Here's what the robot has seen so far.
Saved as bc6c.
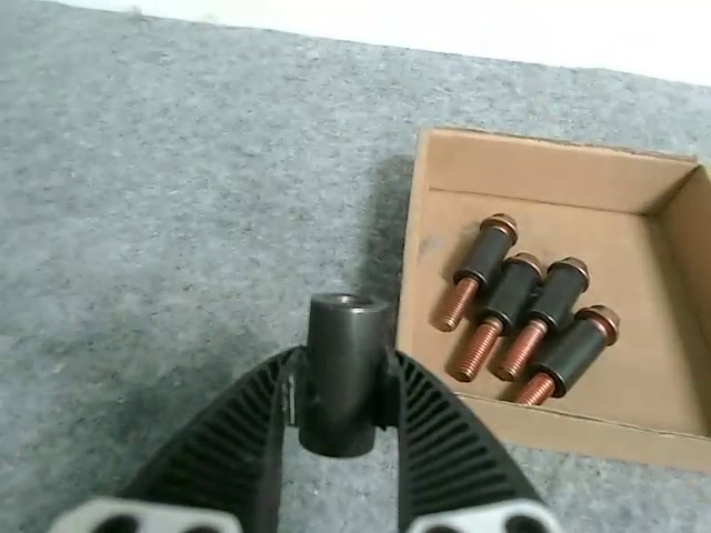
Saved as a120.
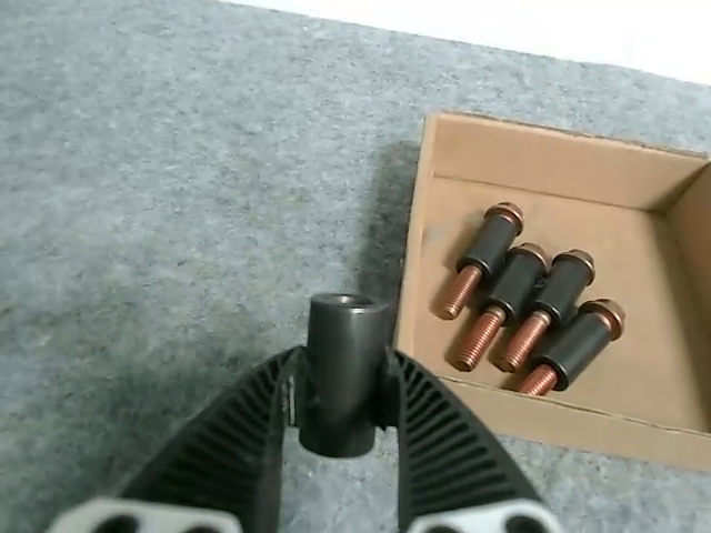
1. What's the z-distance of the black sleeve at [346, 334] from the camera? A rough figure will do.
about 12 centimeters
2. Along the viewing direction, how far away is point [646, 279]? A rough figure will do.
about 26 centimeters
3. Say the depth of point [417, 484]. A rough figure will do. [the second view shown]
about 8 centimeters
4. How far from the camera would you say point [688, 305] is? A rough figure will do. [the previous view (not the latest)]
about 26 centimeters
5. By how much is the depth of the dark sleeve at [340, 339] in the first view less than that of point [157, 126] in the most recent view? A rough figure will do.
19 centimeters
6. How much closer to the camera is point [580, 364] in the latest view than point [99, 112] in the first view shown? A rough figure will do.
13 centimeters
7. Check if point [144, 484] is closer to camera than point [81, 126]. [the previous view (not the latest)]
yes
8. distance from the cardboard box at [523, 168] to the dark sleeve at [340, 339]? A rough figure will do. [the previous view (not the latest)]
about 20 centimeters
